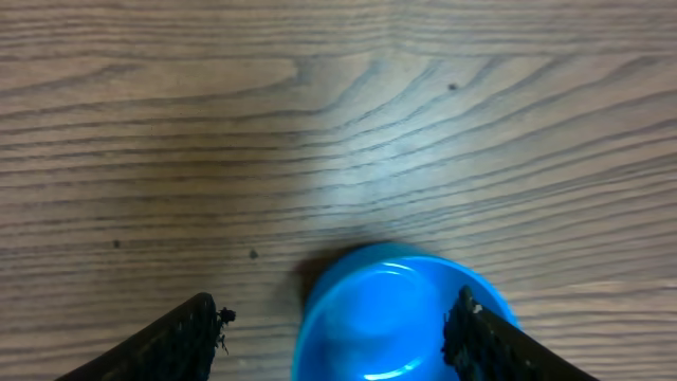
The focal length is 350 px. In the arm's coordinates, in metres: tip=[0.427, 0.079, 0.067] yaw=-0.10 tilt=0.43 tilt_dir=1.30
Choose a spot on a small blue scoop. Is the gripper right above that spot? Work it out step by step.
Small blue scoop: pixel (382, 300)
Where the gripper would land: (329, 272)
Offset right in the image ≈ 0.027 m
Offset up in the image ≈ -0.020 m
Image right, in the arm's axes = (cos(yaw), sin(yaw)) = (cos(-0.10), sin(-0.10)) = (0.995, -0.100)
Image up, in the arm's axes = (-sin(yaw), cos(yaw)) = (0.100, 0.995)
Move = offset right · image right + offset up · image up = 0.027 · (0.995, -0.100) + (-0.020) · (0.100, 0.995) = (0.025, -0.023) m
Goal = tip + move = (0.427, 0.079) + (0.025, -0.023) = (0.452, 0.056) m
Distance to move = √(0.025² + (-0.023)²) = 0.034 m
Lined up (within 0.02 m)? 0.034 ≥ 0.02, so no
